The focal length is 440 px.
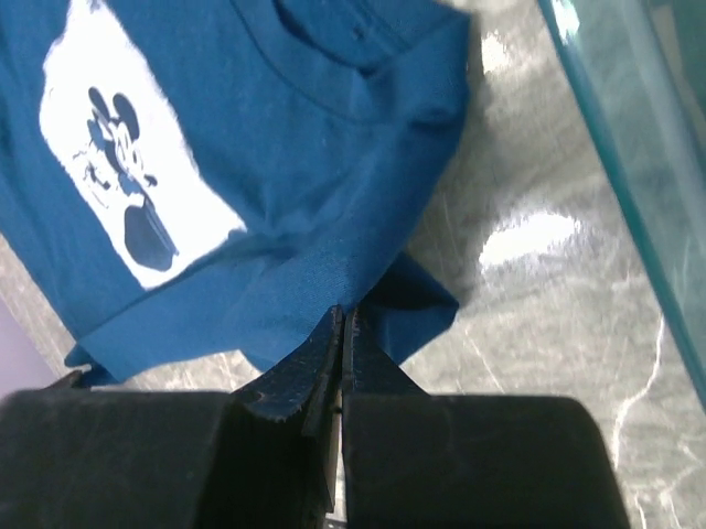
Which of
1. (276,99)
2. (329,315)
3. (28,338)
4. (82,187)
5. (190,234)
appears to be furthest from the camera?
(28,338)

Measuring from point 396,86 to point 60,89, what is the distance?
0.284 m

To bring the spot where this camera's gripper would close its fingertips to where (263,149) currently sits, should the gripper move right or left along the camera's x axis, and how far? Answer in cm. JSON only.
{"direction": "left", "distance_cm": 4.9}

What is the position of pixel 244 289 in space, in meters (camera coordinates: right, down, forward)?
(-0.079, 0.018, 0.290)

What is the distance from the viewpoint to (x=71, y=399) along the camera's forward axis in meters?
0.034

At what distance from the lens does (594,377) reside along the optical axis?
195mm

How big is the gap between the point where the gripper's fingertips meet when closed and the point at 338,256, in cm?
4.4

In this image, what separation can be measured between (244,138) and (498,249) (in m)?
0.149

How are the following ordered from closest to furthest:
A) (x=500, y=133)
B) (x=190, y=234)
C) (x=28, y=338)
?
(x=500, y=133) → (x=190, y=234) → (x=28, y=338)

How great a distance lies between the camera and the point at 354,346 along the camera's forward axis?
10.4 cm

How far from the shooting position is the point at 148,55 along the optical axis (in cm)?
25.3

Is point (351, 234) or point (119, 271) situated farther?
point (119, 271)

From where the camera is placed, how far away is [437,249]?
0.210 meters

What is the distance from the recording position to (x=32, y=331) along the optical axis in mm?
687

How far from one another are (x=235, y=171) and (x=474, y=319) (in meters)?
0.160

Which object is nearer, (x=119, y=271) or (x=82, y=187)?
(x=82, y=187)

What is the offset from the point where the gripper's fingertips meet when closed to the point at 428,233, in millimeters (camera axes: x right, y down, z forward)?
(37, -32, 59)

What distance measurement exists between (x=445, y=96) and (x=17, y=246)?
1.953 feet

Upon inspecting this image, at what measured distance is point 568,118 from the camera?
0.155 metres

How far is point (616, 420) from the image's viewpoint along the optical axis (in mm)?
198

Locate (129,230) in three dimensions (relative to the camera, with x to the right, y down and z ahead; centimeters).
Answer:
(-19.4, -2.6, 36.0)

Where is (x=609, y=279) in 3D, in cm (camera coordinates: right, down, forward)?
(9.9, 0.7, 17.2)

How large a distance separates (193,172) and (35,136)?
0.210 metres

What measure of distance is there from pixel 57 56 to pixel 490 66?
306mm

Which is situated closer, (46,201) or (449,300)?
(449,300)

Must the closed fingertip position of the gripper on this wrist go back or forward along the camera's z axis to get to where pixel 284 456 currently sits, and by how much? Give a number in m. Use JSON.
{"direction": "back", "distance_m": 0.099}

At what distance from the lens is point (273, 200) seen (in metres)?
0.246
